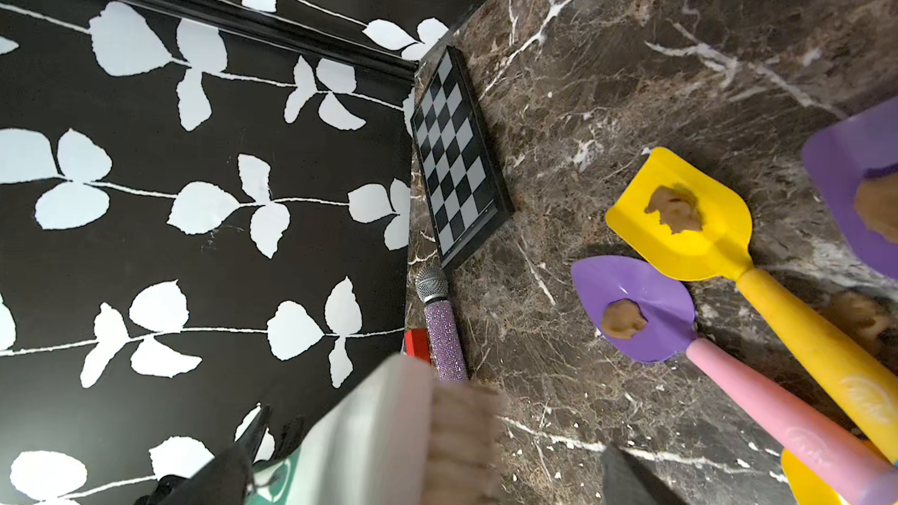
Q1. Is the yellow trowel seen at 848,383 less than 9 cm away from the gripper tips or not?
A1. No

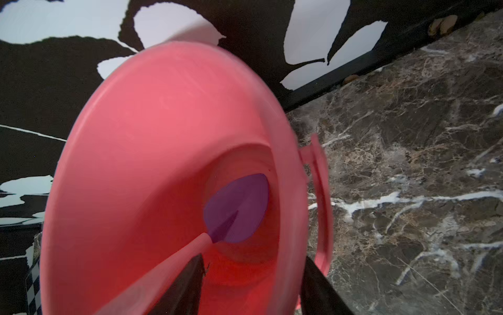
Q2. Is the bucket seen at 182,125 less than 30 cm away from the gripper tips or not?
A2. Yes

